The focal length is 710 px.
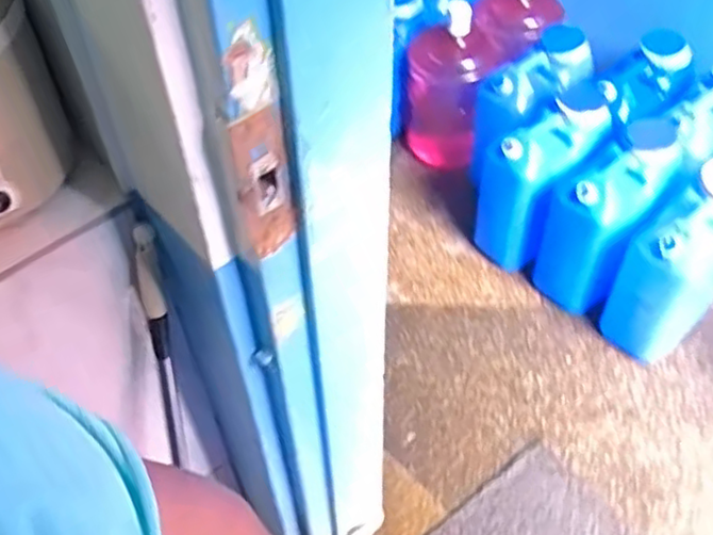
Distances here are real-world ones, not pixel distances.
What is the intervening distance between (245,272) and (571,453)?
1226mm

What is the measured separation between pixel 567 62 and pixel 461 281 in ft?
2.110

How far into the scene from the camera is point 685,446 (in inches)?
64.41

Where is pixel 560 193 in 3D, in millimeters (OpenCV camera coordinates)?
(476, -173, 1671)

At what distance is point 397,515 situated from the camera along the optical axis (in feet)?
5.066

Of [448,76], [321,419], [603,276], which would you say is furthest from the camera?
[448,76]

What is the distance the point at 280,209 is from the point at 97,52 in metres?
0.219

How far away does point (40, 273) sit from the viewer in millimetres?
664

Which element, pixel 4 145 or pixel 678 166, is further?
pixel 678 166

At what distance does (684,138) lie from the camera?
5.684 feet

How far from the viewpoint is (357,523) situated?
1.231m

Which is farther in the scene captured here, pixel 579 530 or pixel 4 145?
pixel 579 530

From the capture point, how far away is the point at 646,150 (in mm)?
1673

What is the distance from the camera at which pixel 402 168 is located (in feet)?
7.097

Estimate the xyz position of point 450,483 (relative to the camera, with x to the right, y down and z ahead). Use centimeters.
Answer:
(20.9, 47.9, 159.0)

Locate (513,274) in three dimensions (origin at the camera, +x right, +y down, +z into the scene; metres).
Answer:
(0.429, 0.019, 1.951)

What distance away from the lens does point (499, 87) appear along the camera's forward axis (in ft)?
5.918

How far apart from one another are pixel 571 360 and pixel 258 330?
1.251 meters

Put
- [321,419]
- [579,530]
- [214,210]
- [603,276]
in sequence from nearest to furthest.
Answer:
[214,210] → [321,419] → [579,530] → [603,276]

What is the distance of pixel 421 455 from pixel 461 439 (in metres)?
0.104

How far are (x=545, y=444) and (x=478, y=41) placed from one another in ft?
3.660

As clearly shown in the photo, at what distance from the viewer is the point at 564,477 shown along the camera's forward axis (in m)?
1.584

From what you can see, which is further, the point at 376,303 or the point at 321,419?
the point at 321,419
